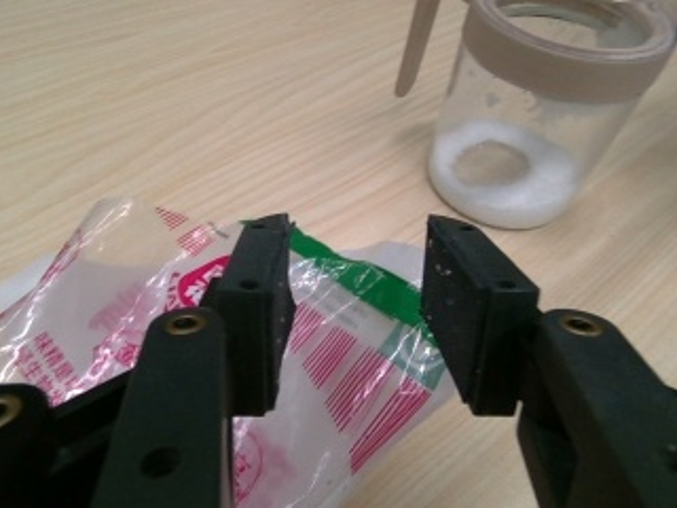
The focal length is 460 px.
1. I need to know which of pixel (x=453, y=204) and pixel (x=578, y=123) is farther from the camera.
pixel (x=453, y=204)
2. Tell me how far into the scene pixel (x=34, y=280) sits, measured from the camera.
19.8 cm
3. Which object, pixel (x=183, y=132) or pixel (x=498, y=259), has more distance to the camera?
pixel (x=183, y=132)
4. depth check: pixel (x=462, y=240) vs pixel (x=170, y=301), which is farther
pixel (x=170, y=301)
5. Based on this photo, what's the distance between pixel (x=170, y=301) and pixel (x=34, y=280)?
9.9 cm
